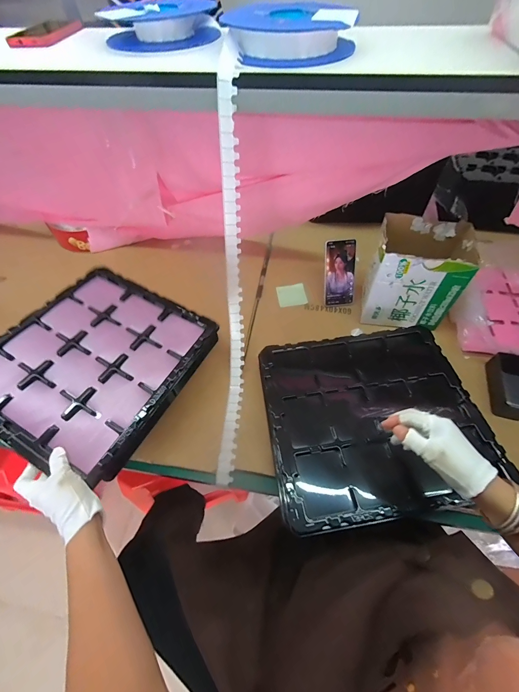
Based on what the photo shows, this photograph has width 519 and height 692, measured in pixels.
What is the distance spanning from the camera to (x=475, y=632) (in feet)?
0.763

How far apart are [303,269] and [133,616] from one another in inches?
30.31

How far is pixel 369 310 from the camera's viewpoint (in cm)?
70.8

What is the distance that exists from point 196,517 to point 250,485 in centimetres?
55.4

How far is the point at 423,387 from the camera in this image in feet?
1.901

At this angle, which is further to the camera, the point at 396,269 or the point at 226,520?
the point at 226,520

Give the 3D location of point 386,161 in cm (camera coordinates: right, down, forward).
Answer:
(26.7, -38.9, 62.3)

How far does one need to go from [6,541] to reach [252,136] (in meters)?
1.706

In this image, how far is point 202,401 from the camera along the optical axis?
78.4 cm

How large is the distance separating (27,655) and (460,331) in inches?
68.64

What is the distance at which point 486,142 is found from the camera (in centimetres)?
55.5

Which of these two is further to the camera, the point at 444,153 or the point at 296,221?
the point at 296,221

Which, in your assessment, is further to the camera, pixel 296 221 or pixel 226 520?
pixel 226 520

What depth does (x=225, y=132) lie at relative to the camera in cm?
45.6

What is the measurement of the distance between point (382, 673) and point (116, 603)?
0.308 m

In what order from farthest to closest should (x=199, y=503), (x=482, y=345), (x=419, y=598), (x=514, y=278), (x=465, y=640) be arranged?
1. (x=199, y=503)
2. (x=514, y=278)
3. (x=482, y=345)
4. (x=419, y=598)
5. (x=465, y=640)

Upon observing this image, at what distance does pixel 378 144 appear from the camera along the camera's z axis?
1.931 feet

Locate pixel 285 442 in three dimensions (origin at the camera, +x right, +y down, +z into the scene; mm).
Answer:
(45, 168, 517)

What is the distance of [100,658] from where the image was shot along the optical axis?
1.043 ft

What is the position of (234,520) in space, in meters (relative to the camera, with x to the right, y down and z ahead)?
(-0.093, 0.648, 1.098)

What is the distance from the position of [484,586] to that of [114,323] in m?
0.664

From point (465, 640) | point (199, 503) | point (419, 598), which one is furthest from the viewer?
point (199, 503)

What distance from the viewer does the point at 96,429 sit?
1.659ft
